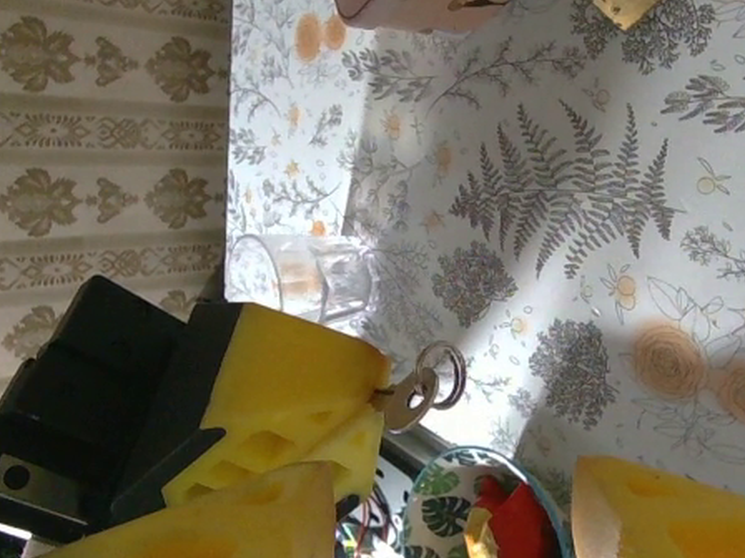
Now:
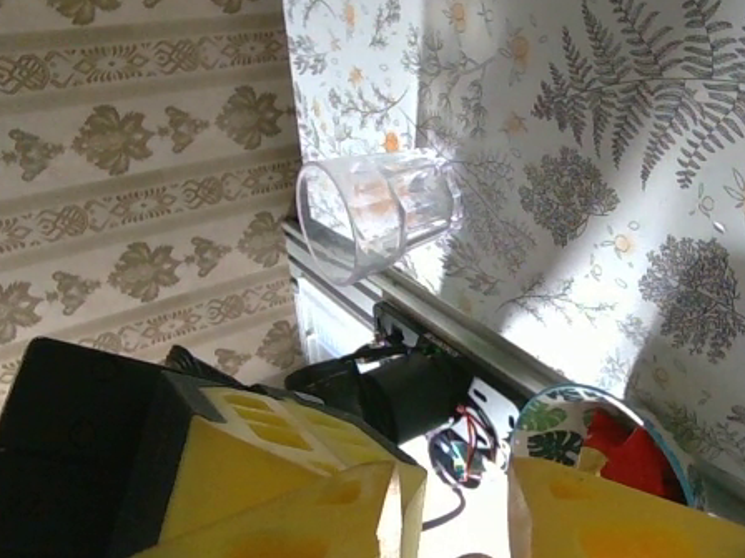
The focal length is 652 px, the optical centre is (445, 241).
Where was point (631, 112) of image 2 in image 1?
[531, 214]
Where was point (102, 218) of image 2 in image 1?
[11, 277]
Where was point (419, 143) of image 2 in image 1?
[345, 232]
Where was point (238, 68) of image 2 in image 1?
[175, 152]
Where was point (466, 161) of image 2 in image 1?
[387, 250]
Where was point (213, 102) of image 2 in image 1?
[146, 179]
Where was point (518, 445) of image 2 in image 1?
[413, 512]
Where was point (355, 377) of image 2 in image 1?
hidden
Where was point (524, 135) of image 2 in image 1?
[441, 229]
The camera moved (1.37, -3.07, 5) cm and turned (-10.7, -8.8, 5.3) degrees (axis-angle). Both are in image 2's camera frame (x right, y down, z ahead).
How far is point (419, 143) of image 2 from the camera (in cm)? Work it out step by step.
Same point in image 1: (345, 232)
Lens distortion: small
With the camera's turn undone = (345, 232) rotated by (10.7, 8.8, -5.3) degrees = (439, 114)
Disparity in y = 114 − 143 = -29 px
Pixels from centre = 114 − 241 = -127 px
Depth = (focal length × move down − pixels from centre × move ahead) / disparity = (652 × (-3.07) − (-127) × 5) / (-29) = (-2001.64 − (-635)) / (-29) = -1366.64 / (-29) = 47.1 cm
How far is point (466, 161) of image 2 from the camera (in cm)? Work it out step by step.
Same point in image 1: (387, 250)
Lens distortion: small
With the camera's turn undone = (387, 250) rotated by (10.7, 8.8, -5.3) degrees = (483, 128)
Disparity in y = 128 − 161 = -33 px
Pixels from centre = 128 − 241 = -113 px
Depth = (focal length × move down − pixels from centre × move ahead) / disparity = (652 × (-3.07) − (-113) × 5) / (-33) = (-2001.64 − (-565)) / (-33) = -1436.64 / (-33) = 43.5 cm
